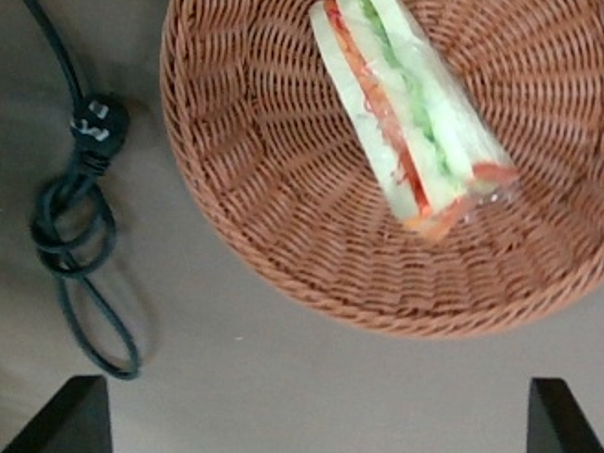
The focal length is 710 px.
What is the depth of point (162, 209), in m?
0.502
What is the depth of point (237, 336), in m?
0.529
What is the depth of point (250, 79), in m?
0.445
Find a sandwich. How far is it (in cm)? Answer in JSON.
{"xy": [439, 164], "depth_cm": 33.2}
